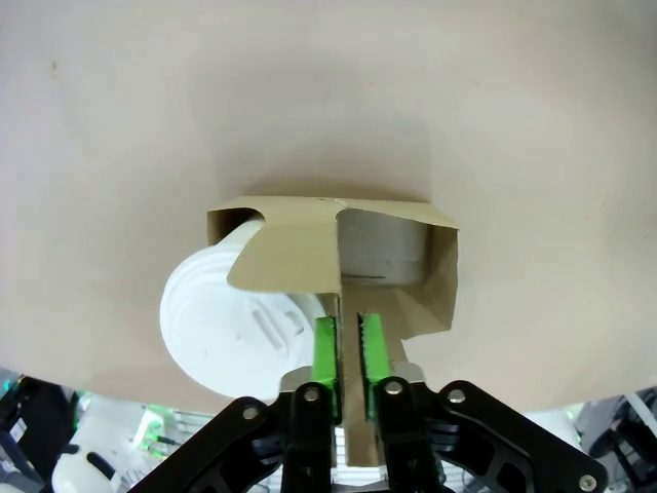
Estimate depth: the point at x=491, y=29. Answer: 0.267 meters
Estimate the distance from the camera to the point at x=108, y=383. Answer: 0.433 meters
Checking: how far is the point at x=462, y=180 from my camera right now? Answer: 0.321 meters
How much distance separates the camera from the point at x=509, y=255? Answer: 0.346 meters
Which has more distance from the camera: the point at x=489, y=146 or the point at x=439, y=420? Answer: the point at x=489, y=146
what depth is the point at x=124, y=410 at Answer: 0.573 meters
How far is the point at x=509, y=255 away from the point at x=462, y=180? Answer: 0.095 meters
